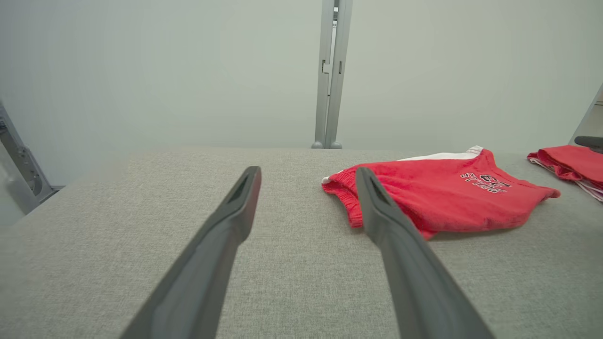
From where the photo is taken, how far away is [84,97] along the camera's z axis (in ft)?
2.233

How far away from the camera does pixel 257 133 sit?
775 millimetres

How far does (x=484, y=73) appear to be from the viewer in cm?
70.5

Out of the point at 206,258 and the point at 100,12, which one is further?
the point at 100,12

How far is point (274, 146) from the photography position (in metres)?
0.795

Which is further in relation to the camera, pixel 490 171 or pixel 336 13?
pixel 336 13

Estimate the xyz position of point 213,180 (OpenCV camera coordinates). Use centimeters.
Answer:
(-13.4, 2.9, 34.9)

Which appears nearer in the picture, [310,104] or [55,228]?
[55,228]

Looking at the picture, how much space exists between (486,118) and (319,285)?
0.891m

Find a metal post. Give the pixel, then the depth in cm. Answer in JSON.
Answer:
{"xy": [326, 70], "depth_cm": 68.6}

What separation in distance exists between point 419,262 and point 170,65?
2.567ft

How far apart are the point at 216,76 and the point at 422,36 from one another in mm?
609

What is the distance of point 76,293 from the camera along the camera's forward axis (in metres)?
0.197

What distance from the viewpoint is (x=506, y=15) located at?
2.051 feet

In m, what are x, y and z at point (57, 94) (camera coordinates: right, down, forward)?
(-0.754, -0.206, 0.670)

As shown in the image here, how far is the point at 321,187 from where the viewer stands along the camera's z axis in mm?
335

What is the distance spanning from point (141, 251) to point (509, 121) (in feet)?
3.583

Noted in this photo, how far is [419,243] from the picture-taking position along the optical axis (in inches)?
2.74

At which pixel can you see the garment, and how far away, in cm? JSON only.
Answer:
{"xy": [447, 197], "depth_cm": 26.2}
